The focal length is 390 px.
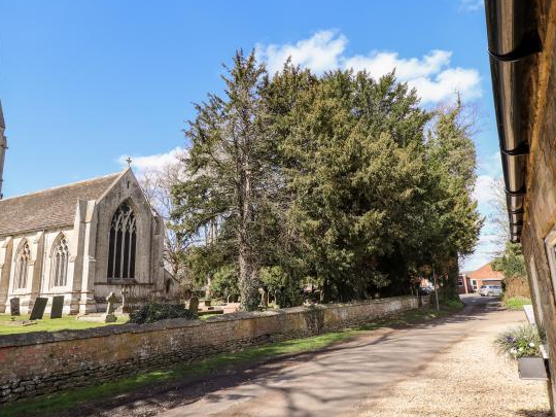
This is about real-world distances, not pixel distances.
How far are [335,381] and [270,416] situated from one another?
99.6 inches

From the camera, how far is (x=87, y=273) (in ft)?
87.1

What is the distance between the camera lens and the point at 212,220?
1882 cm

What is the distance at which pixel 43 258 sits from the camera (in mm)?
29182

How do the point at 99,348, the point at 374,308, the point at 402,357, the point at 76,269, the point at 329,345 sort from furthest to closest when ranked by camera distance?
the point at 76,269, the point at 374,308, the point at 329,345, the point at 402,357, the point at 99,348

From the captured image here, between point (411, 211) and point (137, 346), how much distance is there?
1638 centimetres

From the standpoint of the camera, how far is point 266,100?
65.5 feet

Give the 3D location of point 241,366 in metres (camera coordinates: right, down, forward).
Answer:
(-1.05, 4.49, 11.13)

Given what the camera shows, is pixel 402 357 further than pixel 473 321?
No

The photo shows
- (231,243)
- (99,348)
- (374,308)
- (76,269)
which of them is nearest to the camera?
(99,348)

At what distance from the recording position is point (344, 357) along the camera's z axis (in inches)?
456

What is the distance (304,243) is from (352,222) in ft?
9.19

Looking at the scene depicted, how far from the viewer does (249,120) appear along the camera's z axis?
18.3 meters

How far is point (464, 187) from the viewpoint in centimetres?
3320

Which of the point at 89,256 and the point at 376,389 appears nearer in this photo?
the point at 376,389

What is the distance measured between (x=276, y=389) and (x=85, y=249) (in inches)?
904

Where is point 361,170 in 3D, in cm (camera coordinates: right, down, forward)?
(404, -185, 1917)

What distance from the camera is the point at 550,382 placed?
18.4 feet

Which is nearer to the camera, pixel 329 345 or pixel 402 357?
pixel 402 357

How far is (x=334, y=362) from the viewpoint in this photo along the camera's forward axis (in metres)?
10.8

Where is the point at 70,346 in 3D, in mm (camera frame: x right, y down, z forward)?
(-4849, 3218, 8984)

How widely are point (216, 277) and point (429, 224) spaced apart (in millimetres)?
15379

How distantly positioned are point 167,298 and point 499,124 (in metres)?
31.8
